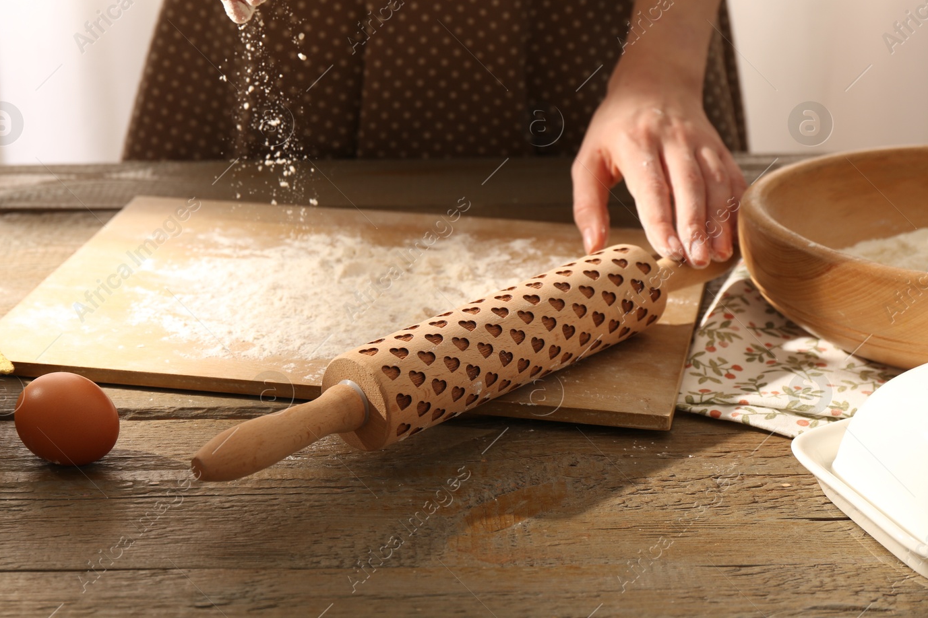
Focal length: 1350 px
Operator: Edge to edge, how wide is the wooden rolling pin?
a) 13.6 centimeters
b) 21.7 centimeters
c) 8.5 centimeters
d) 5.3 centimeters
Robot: d)
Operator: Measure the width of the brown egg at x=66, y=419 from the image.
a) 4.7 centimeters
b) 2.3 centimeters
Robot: a)
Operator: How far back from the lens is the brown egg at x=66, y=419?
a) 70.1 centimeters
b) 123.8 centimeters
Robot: a)
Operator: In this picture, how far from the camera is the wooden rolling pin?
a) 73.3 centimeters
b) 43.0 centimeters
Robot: a)
